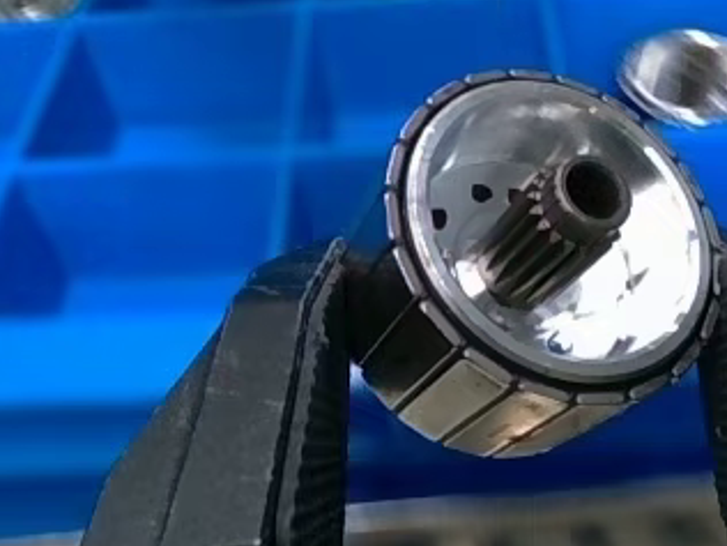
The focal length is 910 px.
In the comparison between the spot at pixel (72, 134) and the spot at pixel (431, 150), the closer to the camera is the spot at pixel (431, 150).
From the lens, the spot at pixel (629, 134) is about 9.9 cm away.
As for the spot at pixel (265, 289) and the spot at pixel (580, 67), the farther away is the spot at pixel (580, 67).
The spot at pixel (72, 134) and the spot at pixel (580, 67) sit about 11.6 cm from each other.
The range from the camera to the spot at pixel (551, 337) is 8.9 cm.
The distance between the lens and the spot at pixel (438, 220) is 9.3 cm.
